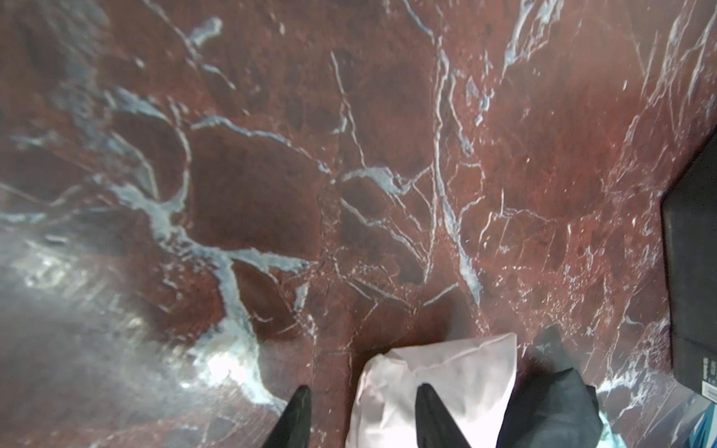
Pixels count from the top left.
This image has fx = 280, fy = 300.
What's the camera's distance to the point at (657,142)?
Roughly 192 millimetres.
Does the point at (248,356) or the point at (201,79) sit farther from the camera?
The more distant is the point at (248,356).
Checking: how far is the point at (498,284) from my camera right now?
It's about 155 millimetres away.
